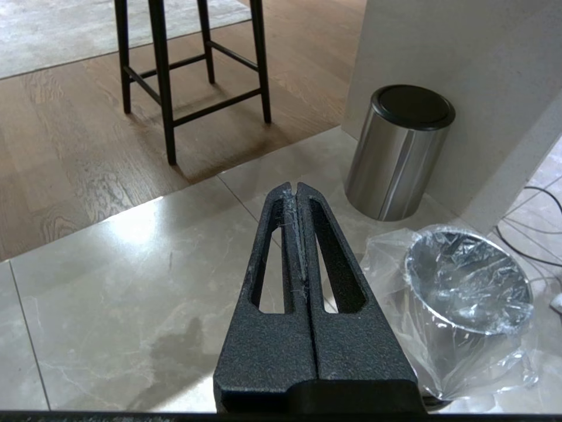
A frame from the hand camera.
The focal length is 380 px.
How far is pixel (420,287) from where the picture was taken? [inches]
25.4 in
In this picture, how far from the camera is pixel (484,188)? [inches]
42.3 in
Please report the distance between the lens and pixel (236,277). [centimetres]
98.3 cm
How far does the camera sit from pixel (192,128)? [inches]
57.6 in
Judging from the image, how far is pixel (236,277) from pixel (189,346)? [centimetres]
21.1 cm
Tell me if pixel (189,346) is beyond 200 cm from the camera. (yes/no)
no
